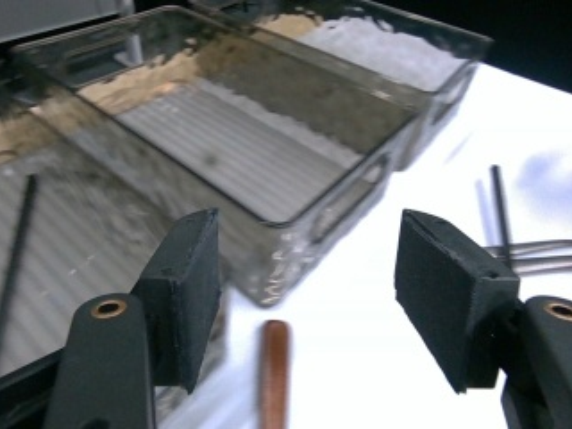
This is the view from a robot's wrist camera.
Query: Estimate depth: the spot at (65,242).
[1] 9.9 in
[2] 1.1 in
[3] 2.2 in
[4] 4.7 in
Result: 1
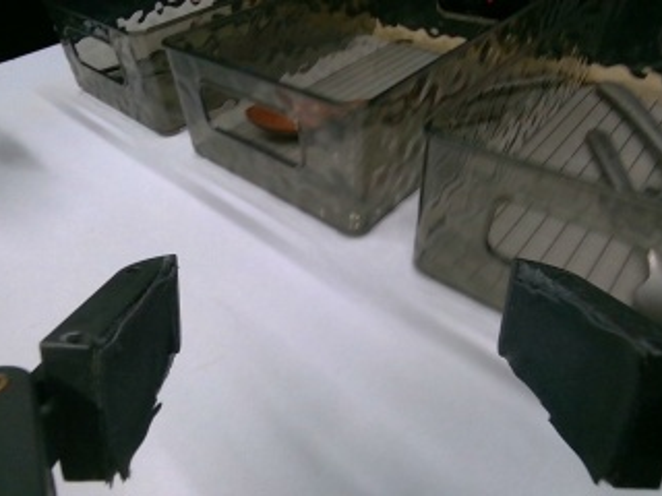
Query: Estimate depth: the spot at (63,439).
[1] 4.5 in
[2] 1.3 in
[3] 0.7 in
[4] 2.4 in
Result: 4
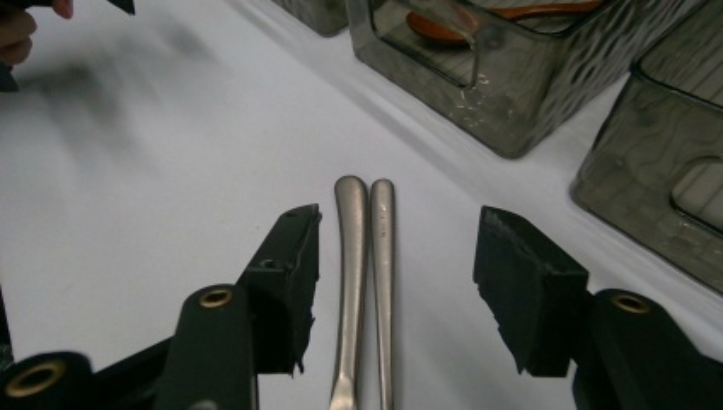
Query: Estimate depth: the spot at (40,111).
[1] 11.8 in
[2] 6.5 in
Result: 1
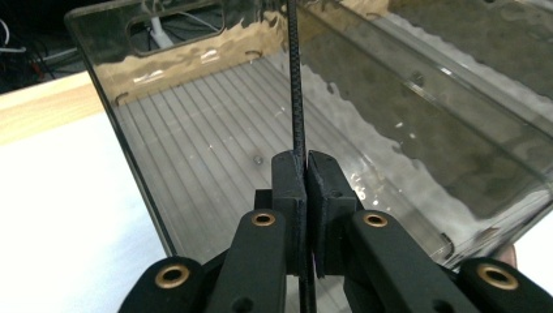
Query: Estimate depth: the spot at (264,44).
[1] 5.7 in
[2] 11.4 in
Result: 2
